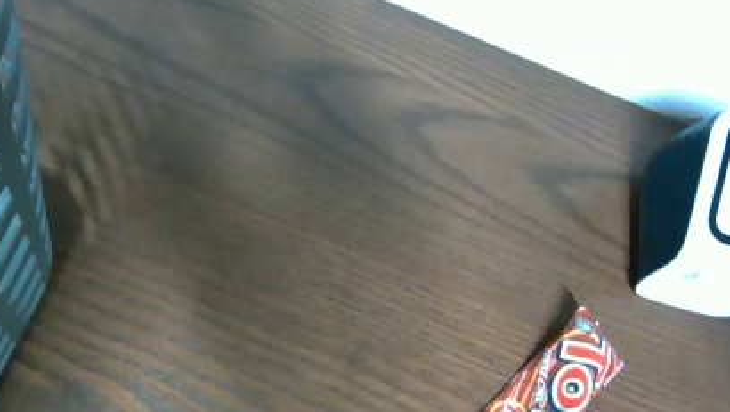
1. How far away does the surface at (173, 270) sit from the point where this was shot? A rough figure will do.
around 34 cm
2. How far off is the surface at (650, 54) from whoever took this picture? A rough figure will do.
around 47 cm
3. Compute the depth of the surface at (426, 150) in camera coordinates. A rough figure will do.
around 43 cm
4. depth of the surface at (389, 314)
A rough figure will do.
around 37 cm
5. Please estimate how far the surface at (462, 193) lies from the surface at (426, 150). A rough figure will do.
around 4 cm
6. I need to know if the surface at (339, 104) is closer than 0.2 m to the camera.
no
